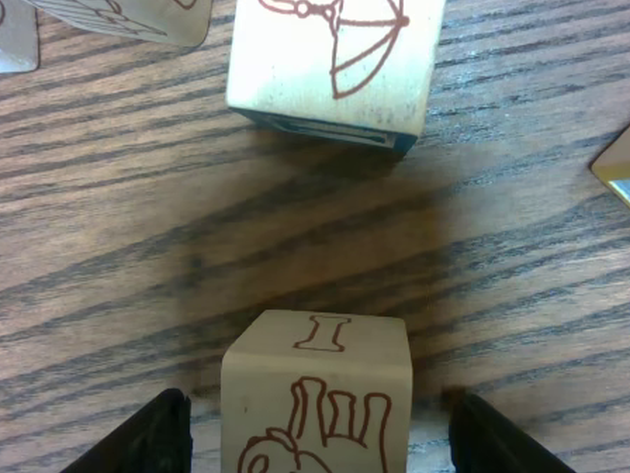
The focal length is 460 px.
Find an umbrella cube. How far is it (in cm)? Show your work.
Position in the image: (331, 55)
Edges: (232, 49), (430, 75)
Size in pixels = √((430 − 232)² + (75 − 49)²) = 200 px
True size ≈ 2.9 cm
Distance from the camera = focal length × true size / size in pixels = 460 × 2.9 / 200 = 6.7 cm
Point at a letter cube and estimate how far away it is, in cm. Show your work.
Position in the image: (315, 375)
Edges: (222, 407), (409, 407)
Size in pixels = 409 − 222 = 187 px
True size ≈ 3.0 cm
Distance from the camera = focal length × true size / size in pixels = 460 × 3.0 / 187 = 7.4 cm
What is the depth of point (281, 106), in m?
0.07
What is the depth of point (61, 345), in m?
0.11
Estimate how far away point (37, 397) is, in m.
0.11
